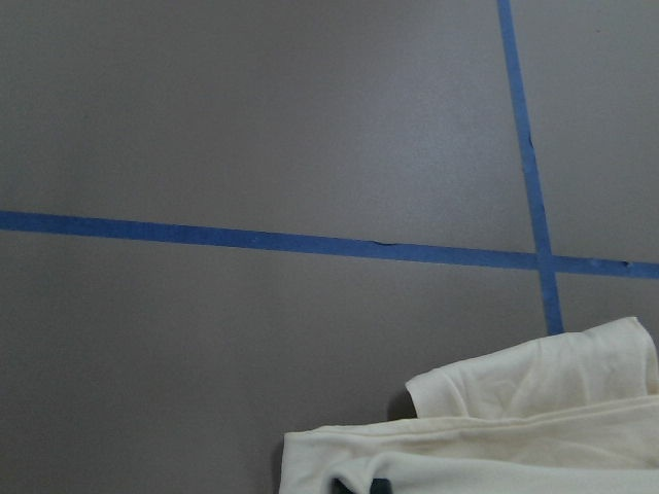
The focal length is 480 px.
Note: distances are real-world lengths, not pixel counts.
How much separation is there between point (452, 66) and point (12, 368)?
11.94 inches

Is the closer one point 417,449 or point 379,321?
point 417,449

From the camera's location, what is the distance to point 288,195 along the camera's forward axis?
268 mm

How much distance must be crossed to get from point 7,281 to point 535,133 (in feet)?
1.02

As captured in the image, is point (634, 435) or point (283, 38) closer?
point (634, 435)

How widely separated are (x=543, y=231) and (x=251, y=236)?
171 millimetres

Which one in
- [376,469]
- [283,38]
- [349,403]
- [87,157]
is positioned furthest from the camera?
[283,38]

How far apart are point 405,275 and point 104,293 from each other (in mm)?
154

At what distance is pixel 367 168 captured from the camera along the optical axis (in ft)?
0.92

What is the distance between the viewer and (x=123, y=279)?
23.7 centimetres

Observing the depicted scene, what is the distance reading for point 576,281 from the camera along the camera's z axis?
276 mm

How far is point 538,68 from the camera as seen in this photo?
12.95 inches

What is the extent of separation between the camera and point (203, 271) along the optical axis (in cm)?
24.5

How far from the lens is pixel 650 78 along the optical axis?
342 mm

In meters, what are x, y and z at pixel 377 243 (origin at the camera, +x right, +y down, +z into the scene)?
(0.026, -0.004, 0.265)

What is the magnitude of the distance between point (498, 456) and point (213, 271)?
0.543 ft

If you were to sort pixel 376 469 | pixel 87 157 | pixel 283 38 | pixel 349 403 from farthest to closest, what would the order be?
pixel 283 38 → pixel 87 157 → pixel 349 403 → pixel 376 469

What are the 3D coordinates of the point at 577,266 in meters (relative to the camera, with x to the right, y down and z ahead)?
(0.144, 0.009, 0.279)

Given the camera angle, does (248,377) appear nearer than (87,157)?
Yes

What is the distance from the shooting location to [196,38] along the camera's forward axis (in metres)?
0.29

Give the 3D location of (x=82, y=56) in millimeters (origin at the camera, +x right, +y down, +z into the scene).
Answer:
(-144, -113, 278)

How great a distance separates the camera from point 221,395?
0.736 ft

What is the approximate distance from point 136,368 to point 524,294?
20.6cm
